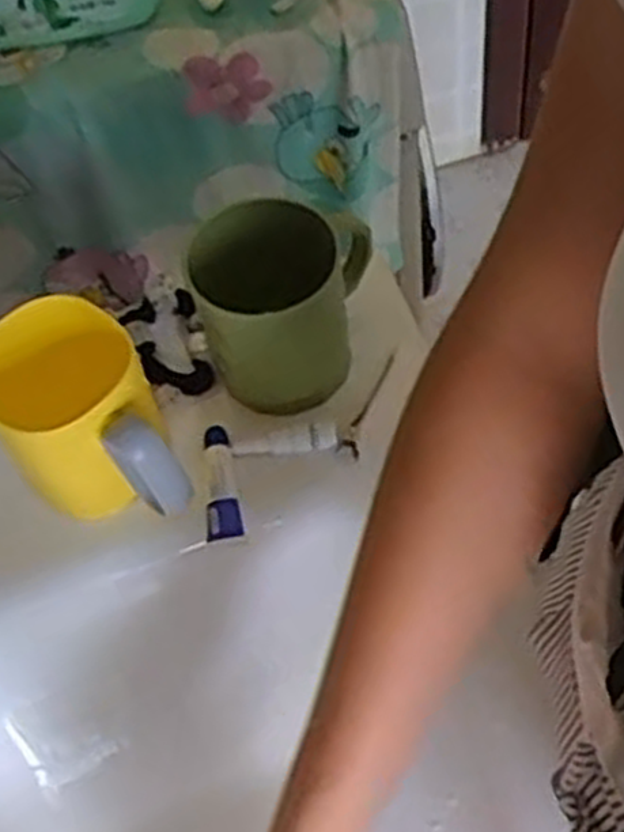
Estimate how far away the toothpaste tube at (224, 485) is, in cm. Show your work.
Endpoints: (219, 424), (222, 542)
Physical span ≈ 6.8 cm
Span in pixels = √((222 − 219)² + (542 − 424)²) = 118 px
Focal length ≈ 1030 px
Distance from the camera = focal length × physical span / span in pixels = 1030 × 6.8 / 118 = 59.4 cm
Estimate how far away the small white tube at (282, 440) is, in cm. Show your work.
Endpoints: (230, 449), (347, 438)
Physical span ≈ 6.9 cm
Span in pixels = √((347 − 230)² + (449 − 438)²) = 118 px
Distance from the camera = focal length × physical span / span in pixels = 1030 × 6.9 / 118 = 60.2 cm
